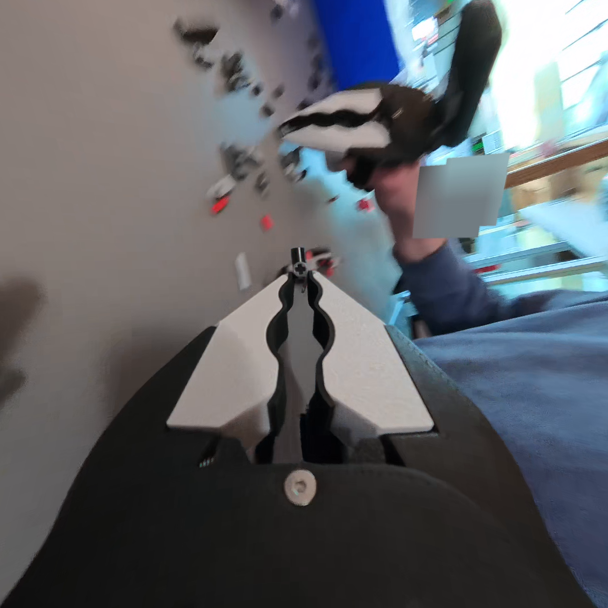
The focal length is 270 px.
Guess how far point [391, 159] is from the lens. Give it in m. about 0.260 m
Relative to the camera, is point [77, 398] farther off than point [94, 95]? Reply YES or NO. NO
which one is more distant point [61, 395] or point [168, 291] point [168, 291]
Now determine: point [600, 123] or point [513, 300], which is farther from the camera? point [600, 123]
